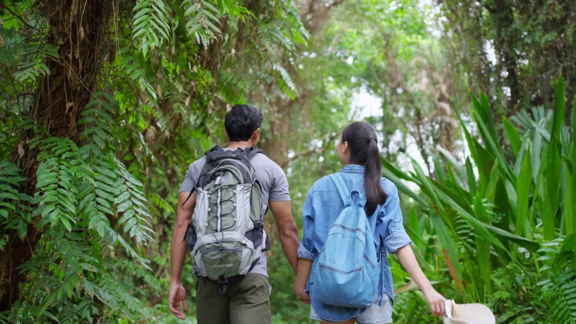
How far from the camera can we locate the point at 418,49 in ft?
62.4

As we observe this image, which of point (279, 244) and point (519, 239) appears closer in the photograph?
point (519, 239)

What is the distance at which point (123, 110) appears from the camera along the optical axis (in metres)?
3.78

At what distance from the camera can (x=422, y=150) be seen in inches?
647

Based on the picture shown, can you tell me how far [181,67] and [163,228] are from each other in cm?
549

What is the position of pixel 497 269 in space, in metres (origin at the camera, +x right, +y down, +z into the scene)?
(1.63, 0.84, 4.63)

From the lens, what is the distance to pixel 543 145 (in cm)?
529

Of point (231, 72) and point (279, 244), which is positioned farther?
point (279, 244)

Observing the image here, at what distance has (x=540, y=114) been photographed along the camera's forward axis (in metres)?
6.19

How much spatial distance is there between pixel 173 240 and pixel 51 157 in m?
0.80

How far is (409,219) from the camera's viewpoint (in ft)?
22.0

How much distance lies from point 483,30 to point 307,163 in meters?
10.5

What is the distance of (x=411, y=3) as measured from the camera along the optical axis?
17.5 metres

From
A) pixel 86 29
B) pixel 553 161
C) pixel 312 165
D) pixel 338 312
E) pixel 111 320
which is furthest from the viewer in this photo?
pixel 312 165

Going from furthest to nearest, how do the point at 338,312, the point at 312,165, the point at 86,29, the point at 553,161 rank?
the point at 312,165 > the point at 553,161 > the point at 86,29 > the point at 338,312

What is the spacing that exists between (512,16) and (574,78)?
4.51 ft

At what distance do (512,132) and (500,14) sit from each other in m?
2.69

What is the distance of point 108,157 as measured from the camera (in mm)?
3475

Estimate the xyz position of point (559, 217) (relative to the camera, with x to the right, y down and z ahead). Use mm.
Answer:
(2244, 459, 4916)

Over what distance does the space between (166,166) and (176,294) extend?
454 centimetres

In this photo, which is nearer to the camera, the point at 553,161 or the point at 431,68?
the point at 553,161

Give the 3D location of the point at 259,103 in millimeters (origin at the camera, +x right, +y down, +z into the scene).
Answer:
(-555, -1154, 11633)

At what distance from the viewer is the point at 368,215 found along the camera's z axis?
2912 millimetres
